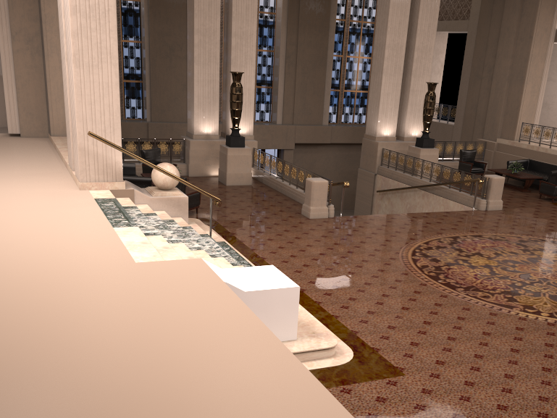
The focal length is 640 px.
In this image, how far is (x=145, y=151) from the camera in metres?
16.5

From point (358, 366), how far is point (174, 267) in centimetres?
236

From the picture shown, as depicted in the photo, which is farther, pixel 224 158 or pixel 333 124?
pixel 333 124

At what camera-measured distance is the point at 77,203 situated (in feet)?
32.4

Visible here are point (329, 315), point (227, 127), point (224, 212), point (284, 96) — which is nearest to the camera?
point (329, 315)

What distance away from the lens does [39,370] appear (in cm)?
466

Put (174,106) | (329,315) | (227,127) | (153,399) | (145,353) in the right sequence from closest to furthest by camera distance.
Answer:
(153,399) < (145,353) < (329,315) < (227,127) < (174,106)

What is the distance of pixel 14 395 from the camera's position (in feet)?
14.1

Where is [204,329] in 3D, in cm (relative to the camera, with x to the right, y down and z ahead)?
(-65, 105, 552)

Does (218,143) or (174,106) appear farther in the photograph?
(174,106)

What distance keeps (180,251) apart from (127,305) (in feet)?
8.93

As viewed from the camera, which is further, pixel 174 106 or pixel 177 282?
pixel 174 106

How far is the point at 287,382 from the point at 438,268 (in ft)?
22.4

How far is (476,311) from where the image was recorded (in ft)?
29.4

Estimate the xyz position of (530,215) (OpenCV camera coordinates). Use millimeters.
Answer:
(6139, 151, 15500)

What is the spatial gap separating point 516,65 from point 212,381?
19614mm

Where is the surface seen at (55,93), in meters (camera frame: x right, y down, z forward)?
(-5.24, -2.68, 15.82)

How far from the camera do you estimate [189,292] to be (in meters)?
6.41

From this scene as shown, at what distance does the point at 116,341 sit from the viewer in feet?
17.1

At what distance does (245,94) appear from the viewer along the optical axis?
18.4 m

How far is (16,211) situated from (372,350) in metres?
5.39

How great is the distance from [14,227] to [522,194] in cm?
1425

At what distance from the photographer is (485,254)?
11925 mm
